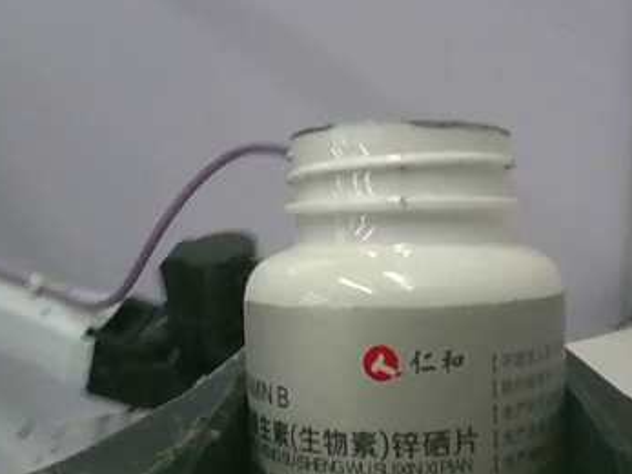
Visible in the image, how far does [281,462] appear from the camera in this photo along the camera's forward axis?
0.097 m

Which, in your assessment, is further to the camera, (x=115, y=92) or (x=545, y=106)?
(x=545, y=106)

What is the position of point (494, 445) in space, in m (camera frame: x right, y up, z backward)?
(0.023, -0.027, -0.090)

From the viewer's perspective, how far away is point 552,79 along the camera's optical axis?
0.924 m

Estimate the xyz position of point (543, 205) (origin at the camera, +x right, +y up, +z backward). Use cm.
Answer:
(32.9, 4.7, -99.3)

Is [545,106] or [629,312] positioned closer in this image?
[545,106]

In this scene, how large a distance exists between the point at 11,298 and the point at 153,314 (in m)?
0.100

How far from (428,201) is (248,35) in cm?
76.9

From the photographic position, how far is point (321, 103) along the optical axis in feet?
2.864

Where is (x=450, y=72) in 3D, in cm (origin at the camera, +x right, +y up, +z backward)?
(17.2, 20.9, -89.2)

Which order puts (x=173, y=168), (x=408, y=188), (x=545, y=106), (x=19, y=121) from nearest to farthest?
(x=408, y=188), (x=19, y=121), (x=173, y=168), (x=545, y=106)

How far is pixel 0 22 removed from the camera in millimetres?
771

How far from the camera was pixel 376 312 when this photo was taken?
0.089m

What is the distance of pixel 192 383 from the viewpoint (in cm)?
54.6

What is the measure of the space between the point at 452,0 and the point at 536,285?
831 millimetres

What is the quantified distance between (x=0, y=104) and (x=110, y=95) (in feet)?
0.354

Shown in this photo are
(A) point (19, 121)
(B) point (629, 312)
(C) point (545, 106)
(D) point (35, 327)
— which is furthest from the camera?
(B) point (629, 312)

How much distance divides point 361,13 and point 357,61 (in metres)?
0.055

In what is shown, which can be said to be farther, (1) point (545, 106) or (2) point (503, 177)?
(1) point (545, 106)

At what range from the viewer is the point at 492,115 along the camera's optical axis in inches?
36.46

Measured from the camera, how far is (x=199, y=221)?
90.1cm

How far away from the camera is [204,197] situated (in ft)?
2.941

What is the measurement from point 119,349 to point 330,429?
0.473m
